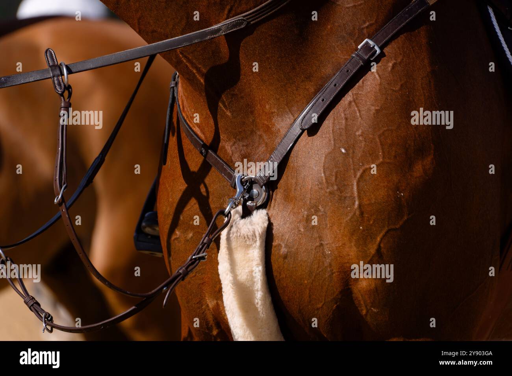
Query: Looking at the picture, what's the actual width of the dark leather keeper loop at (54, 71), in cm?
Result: Close to 1.8 cm.
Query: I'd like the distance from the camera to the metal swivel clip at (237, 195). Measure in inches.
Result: Around 51.0 in.
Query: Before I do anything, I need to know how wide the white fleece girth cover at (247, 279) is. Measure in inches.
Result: I'd put it at 2.8 in.
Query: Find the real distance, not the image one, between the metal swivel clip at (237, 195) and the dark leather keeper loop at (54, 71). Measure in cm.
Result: It comes to 36.3 cm.
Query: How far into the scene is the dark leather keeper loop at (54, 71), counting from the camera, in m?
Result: The camera is 1.344 m from the dark leather keeper loop at (54, 71).
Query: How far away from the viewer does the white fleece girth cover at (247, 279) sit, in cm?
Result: Roughly 130.5 cm from the viewpoint.
